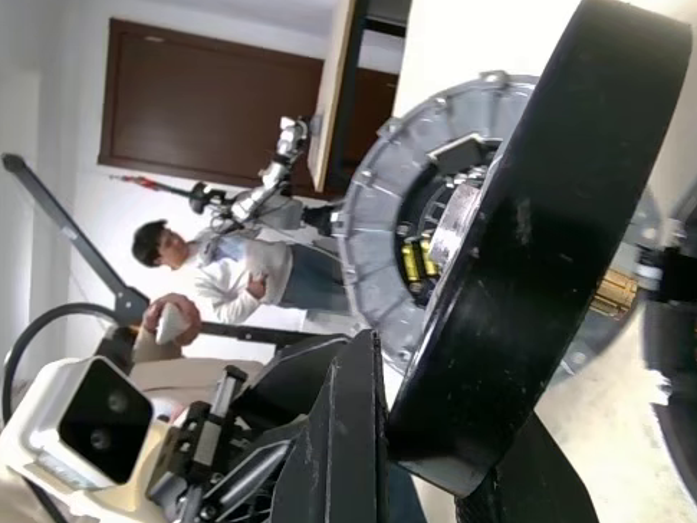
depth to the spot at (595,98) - 6 cm
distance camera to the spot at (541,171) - 6 cm
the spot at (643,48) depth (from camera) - 7 cm
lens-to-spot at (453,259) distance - 7 cm
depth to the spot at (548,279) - 6 cm
